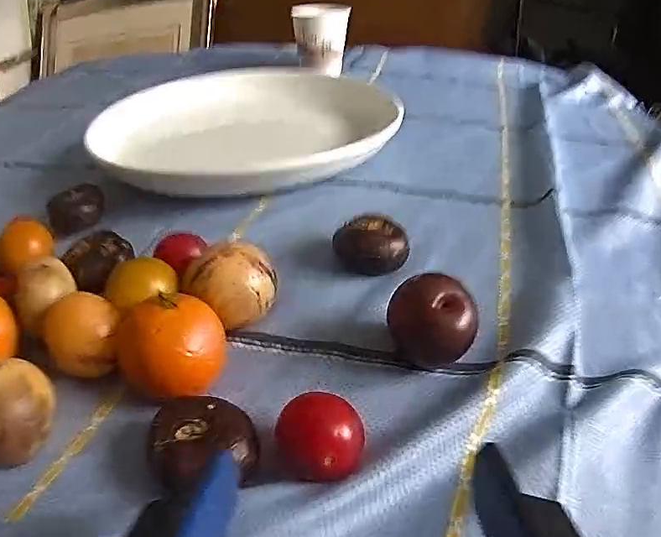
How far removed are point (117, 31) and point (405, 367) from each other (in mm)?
1599

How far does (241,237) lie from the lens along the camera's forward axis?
30.8 cm

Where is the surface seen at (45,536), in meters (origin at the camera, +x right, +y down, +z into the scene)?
(-0.099, 0.087, 0.138)

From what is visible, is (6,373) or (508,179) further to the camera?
(508,179)

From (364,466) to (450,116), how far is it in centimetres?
41.0

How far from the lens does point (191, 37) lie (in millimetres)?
1387

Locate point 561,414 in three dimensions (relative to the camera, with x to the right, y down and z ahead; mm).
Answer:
(95, 59, 190)

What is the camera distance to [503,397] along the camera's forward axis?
0.197 metres

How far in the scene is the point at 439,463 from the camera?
0.176 metres

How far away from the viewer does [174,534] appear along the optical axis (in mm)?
79

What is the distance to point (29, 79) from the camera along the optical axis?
1531 mm

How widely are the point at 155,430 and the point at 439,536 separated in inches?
4.14

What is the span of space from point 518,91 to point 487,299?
1.430 feet

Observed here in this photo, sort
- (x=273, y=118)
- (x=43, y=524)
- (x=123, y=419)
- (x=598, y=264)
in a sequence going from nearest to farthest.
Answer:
(x=43, y=524), (x=123, y=419), (x=598, y=264), (x=273, y=118)

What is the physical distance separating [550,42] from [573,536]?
1.358 metres

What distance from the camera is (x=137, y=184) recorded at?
1.069 ft

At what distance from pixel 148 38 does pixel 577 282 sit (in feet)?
4.985

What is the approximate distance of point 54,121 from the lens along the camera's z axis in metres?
0.539

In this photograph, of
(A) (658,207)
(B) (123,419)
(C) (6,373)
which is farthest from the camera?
(A) (658,207)

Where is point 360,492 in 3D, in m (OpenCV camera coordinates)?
(0.010, 0.075, 0.162)

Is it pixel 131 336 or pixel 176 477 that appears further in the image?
pixel 131 336

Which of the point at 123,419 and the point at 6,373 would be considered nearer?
the point at 6,373

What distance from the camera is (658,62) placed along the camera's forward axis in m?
1.084
